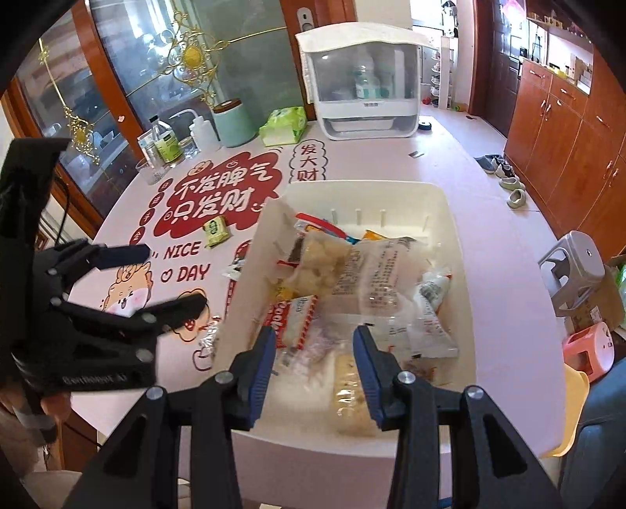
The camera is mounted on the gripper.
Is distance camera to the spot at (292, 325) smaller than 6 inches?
no
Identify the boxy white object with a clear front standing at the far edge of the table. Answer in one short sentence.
It is a plastic storage box with a see-through front.
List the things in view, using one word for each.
Table, bin, snacks, gripper, bottles, stool, shoes, cabinets, door
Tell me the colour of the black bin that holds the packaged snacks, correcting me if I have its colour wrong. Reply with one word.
White
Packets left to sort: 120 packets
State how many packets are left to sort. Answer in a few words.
120 packets
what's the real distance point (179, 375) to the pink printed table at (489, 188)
roughly 26.1 inches
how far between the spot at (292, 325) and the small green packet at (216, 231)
roughly 10.1 inches
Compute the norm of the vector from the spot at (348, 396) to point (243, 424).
roughly 6.9 inches
